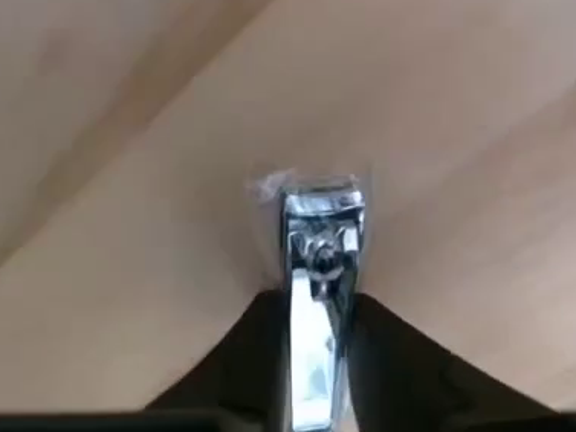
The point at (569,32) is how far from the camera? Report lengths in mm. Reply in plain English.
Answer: Around 91mm.
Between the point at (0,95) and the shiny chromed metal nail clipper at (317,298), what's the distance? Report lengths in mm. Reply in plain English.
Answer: Approximately 70mm.
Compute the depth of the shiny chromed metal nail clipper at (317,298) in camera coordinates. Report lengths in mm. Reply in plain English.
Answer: It's about 103mm away.
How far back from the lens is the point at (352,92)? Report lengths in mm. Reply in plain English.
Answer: The camera is 91mm from the point at (352,92).
